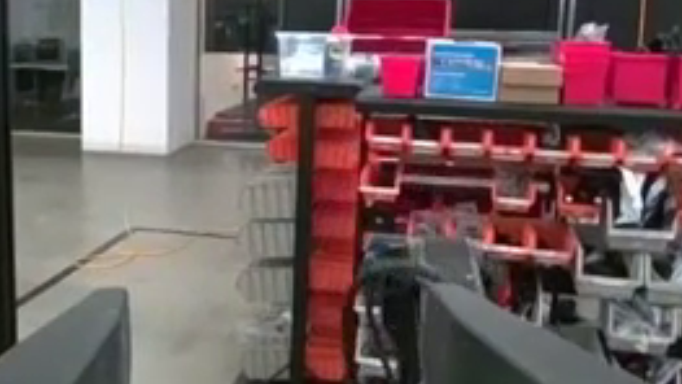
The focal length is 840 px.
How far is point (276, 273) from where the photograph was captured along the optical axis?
9.935ft

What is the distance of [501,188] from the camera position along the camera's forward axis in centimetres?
235.0

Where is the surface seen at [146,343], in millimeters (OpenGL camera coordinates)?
(-858, -670, -3621)

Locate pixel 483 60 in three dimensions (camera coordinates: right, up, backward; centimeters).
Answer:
(36.2, 34.4, -229.6)

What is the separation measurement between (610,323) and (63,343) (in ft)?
7.798

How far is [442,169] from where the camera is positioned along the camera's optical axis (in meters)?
2.410

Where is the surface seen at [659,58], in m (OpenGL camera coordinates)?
(0.779, 0.335, -2.255)

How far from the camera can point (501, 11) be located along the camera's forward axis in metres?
4.603

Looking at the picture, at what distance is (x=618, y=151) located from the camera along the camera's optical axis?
227.1 cm

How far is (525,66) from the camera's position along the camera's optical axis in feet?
7.526

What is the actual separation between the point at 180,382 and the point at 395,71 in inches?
63.27

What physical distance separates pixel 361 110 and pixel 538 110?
46.4cm

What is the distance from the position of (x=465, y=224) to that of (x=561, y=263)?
259 mm

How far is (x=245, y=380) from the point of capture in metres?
3.101

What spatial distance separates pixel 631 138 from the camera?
2.279 meters

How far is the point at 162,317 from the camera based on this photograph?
12.946ft
